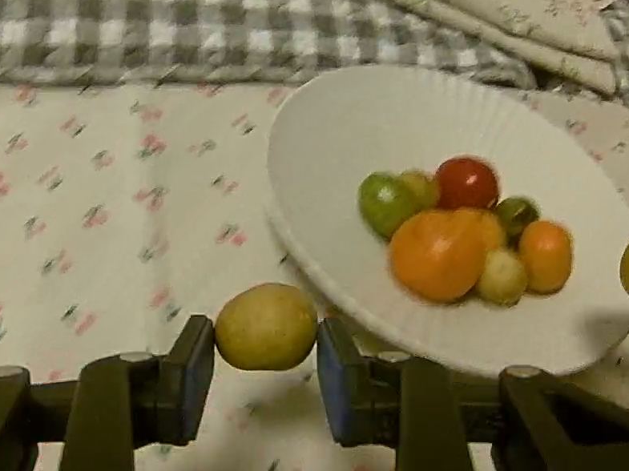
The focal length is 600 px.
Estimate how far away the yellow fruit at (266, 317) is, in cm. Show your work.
True size ≈ 2.2 cm
Opposite edges: (266, 283), (266, 369)
Size in pixels = 369 - 283 = 86 px
Depth = focal length · true size / size in pixels = 600 · 2.2 / 86 = 15.3 cm
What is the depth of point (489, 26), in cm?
42.6
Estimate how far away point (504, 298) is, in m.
0.255
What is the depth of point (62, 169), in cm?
29.5
